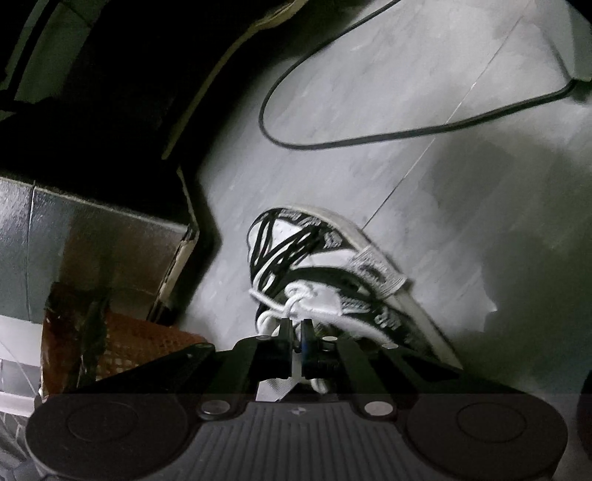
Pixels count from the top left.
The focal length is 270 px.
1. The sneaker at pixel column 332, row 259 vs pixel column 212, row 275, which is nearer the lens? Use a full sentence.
Of the two, the sneaker at pixel column 332, row 259 and pixel column 212, row 275, the one nearest the camera is the sneaker at pixel column 332, row 259.
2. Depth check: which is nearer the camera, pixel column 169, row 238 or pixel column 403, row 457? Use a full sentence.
The nearer to the camera, of pixel column 169, row 238 and pixel column 403, row 457, is pixel column 403, row 457.
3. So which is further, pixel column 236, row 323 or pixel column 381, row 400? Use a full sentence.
Comparing pixel column 236, row 323 with pixel column 381, row 400, the object at greater depth is pixel column 236, row 323.
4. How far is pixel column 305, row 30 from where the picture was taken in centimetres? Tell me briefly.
The depth at pixel column 305, row 30 is 44.8 centimetres.
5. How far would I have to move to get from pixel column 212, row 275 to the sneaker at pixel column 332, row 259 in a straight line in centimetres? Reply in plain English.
Straight-line distance, pixel column 212, row 275 to the sneaker at pixel column 332, row 259: 29.7 centimetres.
